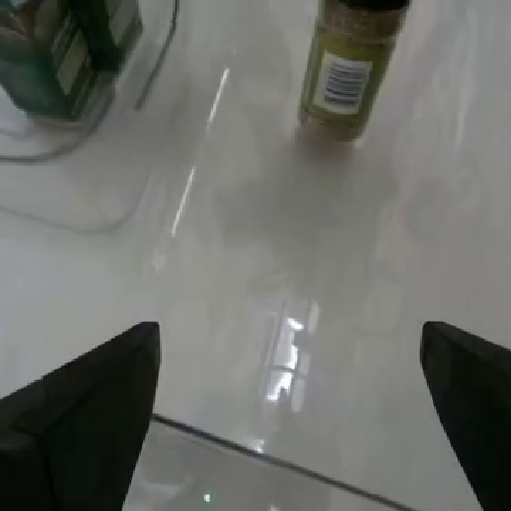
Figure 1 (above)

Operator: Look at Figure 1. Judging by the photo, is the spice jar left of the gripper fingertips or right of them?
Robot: right
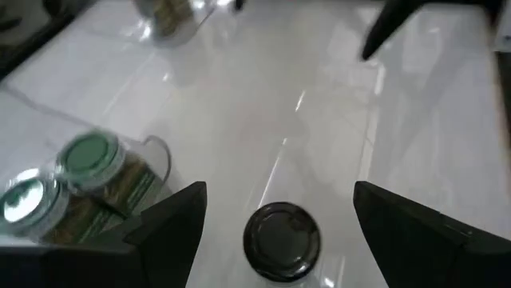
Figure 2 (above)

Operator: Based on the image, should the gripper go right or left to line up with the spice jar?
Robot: left
